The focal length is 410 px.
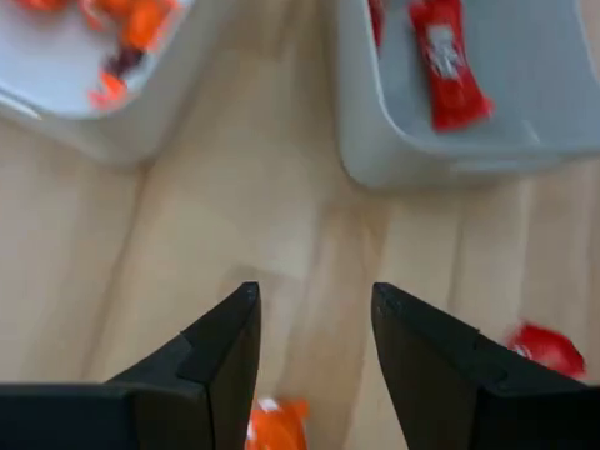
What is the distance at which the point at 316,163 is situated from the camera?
245mm

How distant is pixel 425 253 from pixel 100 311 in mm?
185

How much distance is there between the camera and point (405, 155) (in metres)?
0.177

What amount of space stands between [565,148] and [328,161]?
0.119 meters

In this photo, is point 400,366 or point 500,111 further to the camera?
point 500,111

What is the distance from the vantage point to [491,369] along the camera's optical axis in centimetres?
6.3

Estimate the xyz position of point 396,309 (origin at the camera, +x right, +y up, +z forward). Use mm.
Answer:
(21, -18, 89)

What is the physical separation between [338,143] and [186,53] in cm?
10.1

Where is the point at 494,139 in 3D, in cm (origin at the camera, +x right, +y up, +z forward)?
(12.4, 5.5, 26.5)

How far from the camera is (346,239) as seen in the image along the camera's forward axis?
23.8cm

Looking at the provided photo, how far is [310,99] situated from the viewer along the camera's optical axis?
0.253 metres

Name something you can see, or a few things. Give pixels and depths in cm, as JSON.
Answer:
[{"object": "orange candy", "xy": [275, 419], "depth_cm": 19.8}]

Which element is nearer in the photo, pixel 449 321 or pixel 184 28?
pixel 449 321

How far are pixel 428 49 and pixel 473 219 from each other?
111 millimetres

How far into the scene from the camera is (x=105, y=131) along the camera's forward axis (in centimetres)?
16.4

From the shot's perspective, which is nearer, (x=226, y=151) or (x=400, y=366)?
(x=400, y=366)

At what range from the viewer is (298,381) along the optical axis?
0.217m

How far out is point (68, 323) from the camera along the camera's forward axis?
7.95 inches
